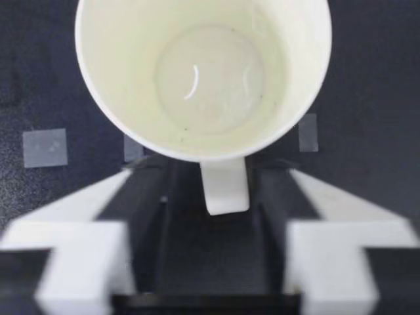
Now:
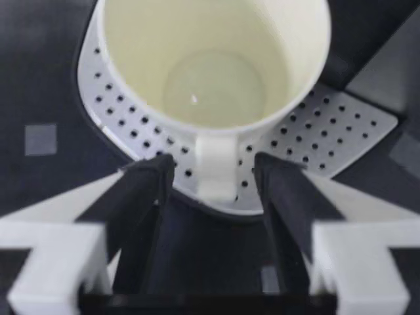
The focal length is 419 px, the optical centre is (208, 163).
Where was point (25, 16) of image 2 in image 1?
out of view
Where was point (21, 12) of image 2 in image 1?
out of view
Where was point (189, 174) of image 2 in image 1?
out of view
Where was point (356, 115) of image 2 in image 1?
out of view
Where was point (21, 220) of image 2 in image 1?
on the gripper
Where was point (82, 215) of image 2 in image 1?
on the gripper
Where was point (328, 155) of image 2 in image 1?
out of view
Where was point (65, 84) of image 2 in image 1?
out of view
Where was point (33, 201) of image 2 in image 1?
out of view
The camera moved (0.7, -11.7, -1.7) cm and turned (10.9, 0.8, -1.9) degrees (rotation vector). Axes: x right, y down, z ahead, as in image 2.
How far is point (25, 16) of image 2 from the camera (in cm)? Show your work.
Match in image 1: out of view, so can't triangulate
Depth ≈ 26.7 cm
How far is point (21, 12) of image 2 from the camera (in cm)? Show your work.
Match in image 1: out of view, so can't triangulate
Depth ≈ 26.7 cm
